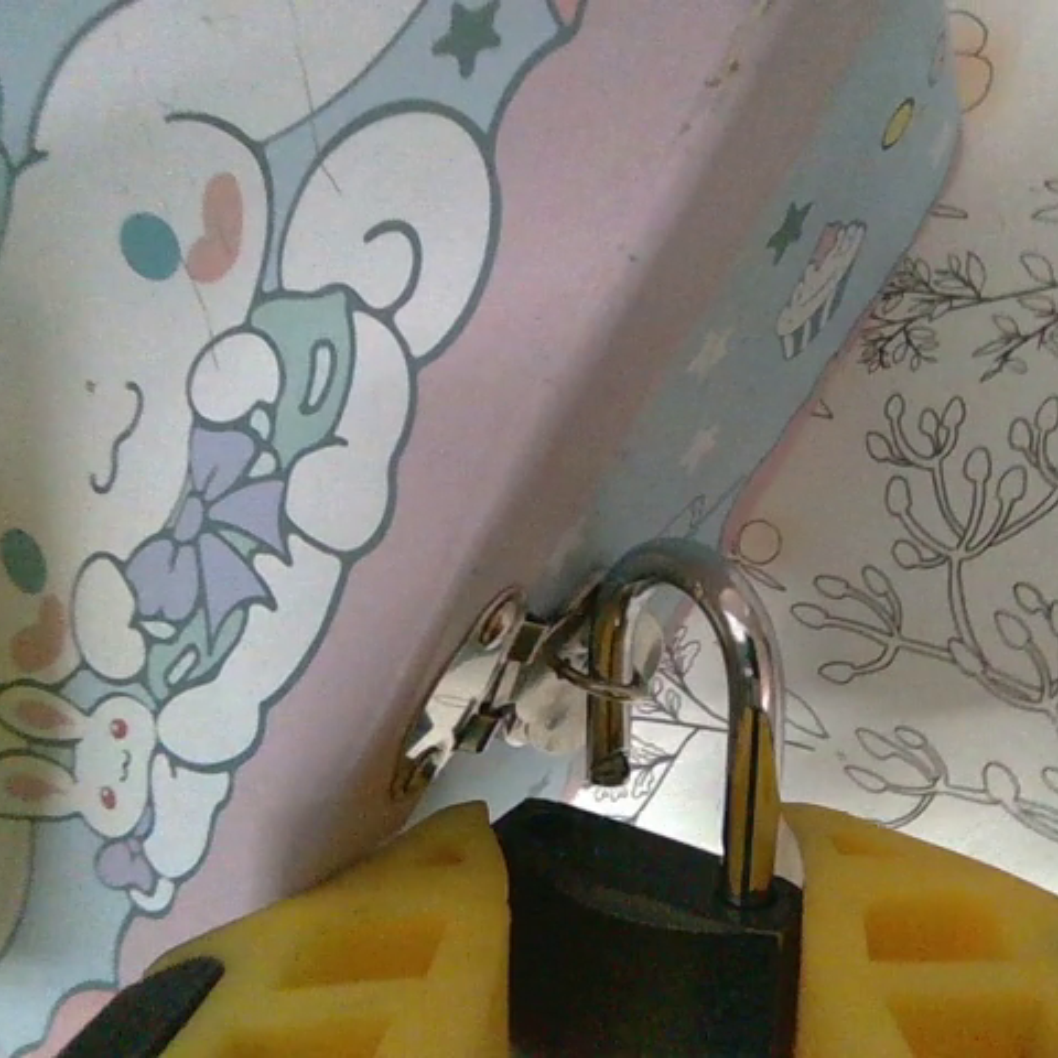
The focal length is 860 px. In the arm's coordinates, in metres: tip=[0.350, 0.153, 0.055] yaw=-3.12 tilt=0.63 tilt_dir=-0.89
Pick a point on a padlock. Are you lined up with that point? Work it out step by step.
Padlock: pixel (657, 946)
Spot straight below the gripper: (647, 856)
Offset right in the picture: about 0.010 m
Offset up in the picture: about 0.000 m
Picture right, in the arm's axes = (cos(yaw), sin(yaw)) = (cos(-3.12), sin(-3.12)) = (-1.000, -0.022)
Picture up, in the arm's axes = (-sin(yaw), cos(yaw)) = (0.022, -1.000)
Move = offset right * picture right + offset up * picture up = 0.010 * (-1.000, -0.022) + 0.000 * (0.022, -1.000) = (-0.010, 0.000) m
Target = tip + move = (0.350, 0.153) + (-0.010, 0.000) = (0.340, 0.153) m
Length of the move = sqrt((-0.010)^2 + 0.000^2) = 0.010 m
Lined up (within 0.02 m)? 0.010 < 0.02, so yes
